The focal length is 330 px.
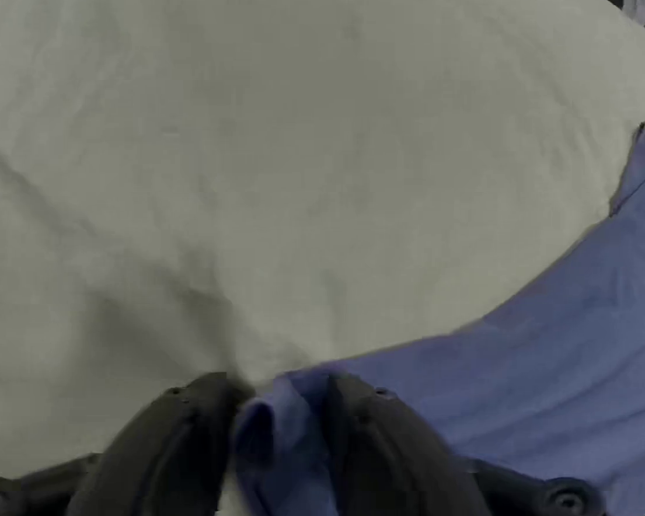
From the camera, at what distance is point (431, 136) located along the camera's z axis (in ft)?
0.52

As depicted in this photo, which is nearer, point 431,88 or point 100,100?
point 100,100

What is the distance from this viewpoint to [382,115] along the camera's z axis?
0.517ft

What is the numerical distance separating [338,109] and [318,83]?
19mm

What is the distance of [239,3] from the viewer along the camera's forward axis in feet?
0.57

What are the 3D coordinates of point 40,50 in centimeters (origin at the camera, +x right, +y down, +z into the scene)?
(-18.8, -14.1, 13.8)

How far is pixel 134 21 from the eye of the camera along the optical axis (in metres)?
0.15

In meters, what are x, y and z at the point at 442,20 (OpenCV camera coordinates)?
(0.098, -0.176, 0.201)

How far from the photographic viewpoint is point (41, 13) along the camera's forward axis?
14.9cm

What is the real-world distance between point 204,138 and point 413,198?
100 mm

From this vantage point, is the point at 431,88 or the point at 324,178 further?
the point at 431,88

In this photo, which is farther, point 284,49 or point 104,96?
point 284,49

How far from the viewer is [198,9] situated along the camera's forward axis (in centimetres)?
16.5

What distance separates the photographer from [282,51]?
161 millimetres

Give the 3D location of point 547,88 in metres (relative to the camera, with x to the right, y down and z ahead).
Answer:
(0.179, -0.123, 0.198)

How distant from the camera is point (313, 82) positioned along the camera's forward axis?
15.7cm

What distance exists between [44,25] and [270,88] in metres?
0.20

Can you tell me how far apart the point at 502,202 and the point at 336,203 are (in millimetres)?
90

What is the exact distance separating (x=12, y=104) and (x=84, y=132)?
7.1cm

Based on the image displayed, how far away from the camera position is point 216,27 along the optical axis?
0.16 metres

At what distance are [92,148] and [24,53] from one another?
130 millimetres
